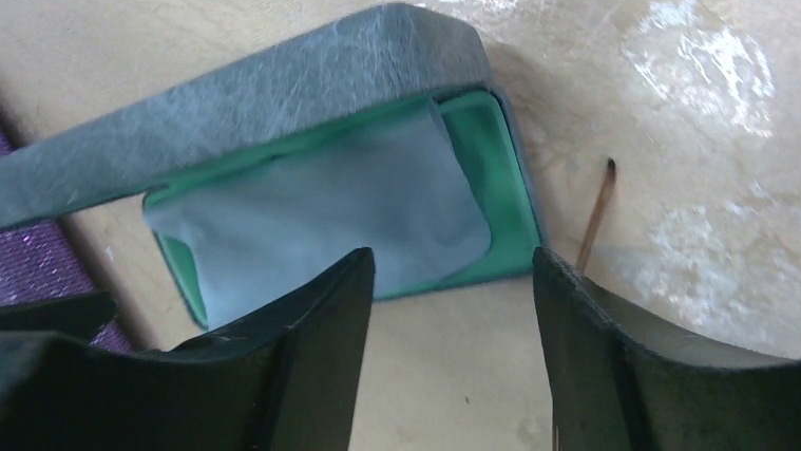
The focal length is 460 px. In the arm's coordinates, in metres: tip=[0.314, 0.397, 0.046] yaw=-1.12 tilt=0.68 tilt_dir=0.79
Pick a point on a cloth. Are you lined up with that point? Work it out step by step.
Cloth: pixel (370, 191)
Going straight down, the gripper lands at: (465, 265)
Offset right in the picture: about -0.033 m
Offset up in the picture: about 0.027 m
Picture right, in the arm's axes = (cos(yaw), sin(yaw)) = (cos(-1.12), sin(-1.12)) = (0.436, -0.900)
Picture up, in the arm's axes = (-sin(yaw), cos(yaw)) = (0.900, 0.436)
Move = offset right * picture right + offset up * picture up = -0.033 * (0.436, -0.900) + 0.027 * (0.900, 0.436) = (0.010, 0.041) m
Goal = tip + move = (0.314, 0.397) + (0.010, 0.041) = (0.324, 0.438) m
Length of the move = sqrt(0.010^2 + 0.041^2) = 0.042 m
Lined up (within 0.02 m)? 0.042 >= 0.02, so no
